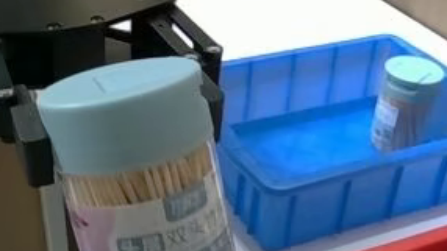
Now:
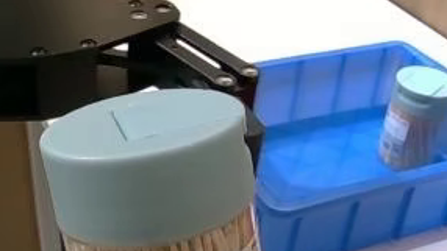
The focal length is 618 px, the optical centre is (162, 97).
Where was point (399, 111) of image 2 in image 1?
[388, 98]
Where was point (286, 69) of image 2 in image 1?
[281, 62]
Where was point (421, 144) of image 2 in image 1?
[410, 130]
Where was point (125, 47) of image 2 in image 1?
[128, 26]
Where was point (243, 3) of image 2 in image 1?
[239, 5]
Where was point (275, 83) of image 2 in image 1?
[271, 76]
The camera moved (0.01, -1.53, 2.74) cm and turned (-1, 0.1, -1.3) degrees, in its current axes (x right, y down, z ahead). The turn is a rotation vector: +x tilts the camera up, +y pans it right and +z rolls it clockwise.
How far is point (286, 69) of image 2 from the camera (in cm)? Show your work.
Match in image 1: (281, 62)
Lens distortion: small
Without the rotation = (281, 62) rotated by (1, -0.1, 1.3) degrees = (281, 54)
Parallax in y = 54 - 69 = -15 px
Pixels from centre = 54 - 97 = -43 px
Depth = (focal length * move down - pixels from centre * move ahead) / parallax = (618 * (-1.53) - (-43) * 2.74) / (-15) = (-945.54 - (-117.82)) / (-15) = -827.72 / (-15) = 55.2 cm
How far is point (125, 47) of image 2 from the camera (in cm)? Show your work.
Match in image 1: (128, 26)
Lens distortion: small
Without the rotation = (128, 26) rotated by (1, -0.1, 1.3) degrees = (129, 14)
Parallax in y = 14 - 47 = -33 px
Pixels from centre = 14 - 97 = -83 px
Depth = (focal length * move down - pixels from centre * move ahead) / parallax = (618 * (-1.53) - (-83) * 2.74) / (-33) = (-945.54 - (-227.42)) / (-33) = -718.12 / (-33) = 21.8 cm
